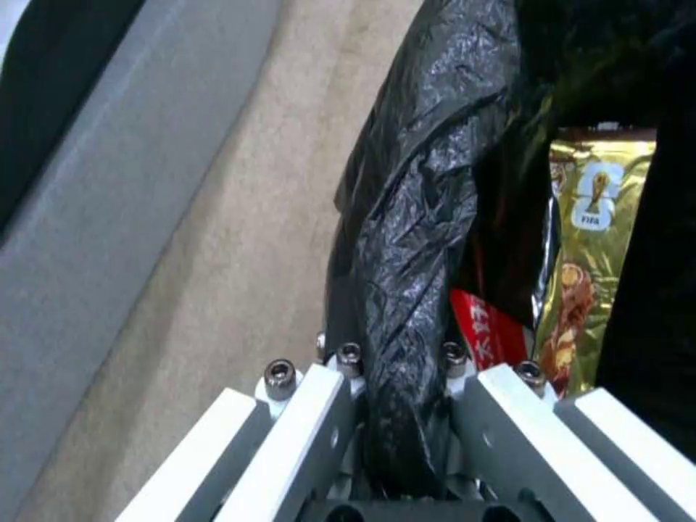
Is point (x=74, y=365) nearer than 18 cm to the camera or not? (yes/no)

no

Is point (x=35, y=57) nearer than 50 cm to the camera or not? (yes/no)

yes

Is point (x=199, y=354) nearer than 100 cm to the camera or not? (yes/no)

yes

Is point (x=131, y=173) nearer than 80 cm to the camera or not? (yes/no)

yes

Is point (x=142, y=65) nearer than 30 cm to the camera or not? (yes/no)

no

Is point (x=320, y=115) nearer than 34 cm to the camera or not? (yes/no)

no

